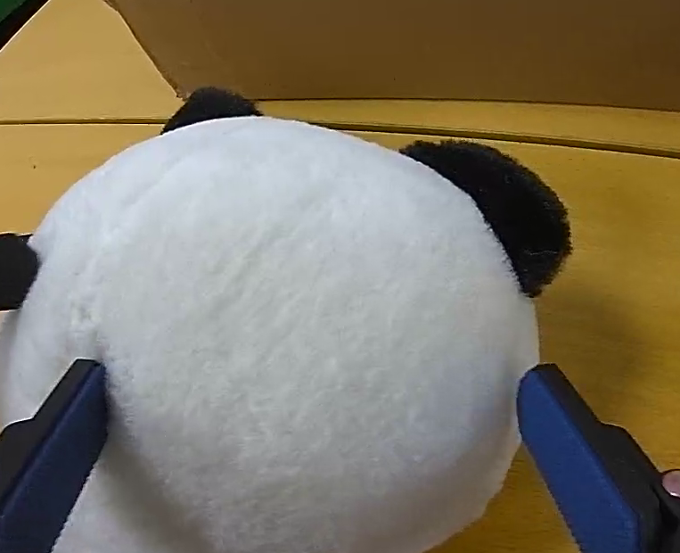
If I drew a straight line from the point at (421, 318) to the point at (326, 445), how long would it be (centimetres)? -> Approximately 3.2cm.
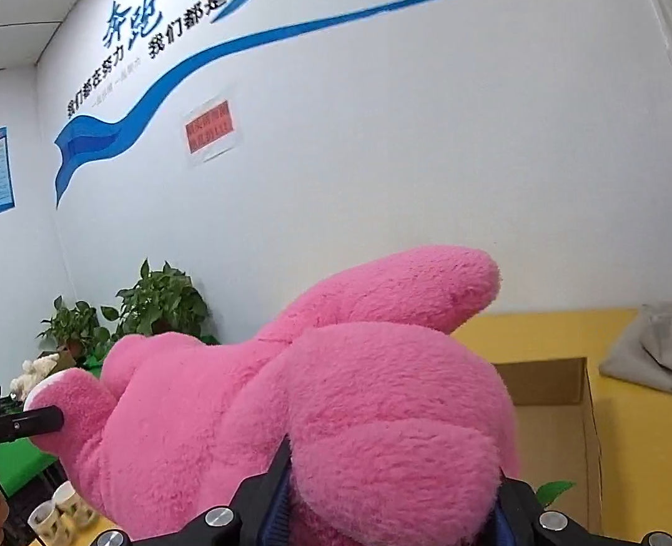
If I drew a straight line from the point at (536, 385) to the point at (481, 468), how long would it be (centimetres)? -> Approximately 51.6cm.
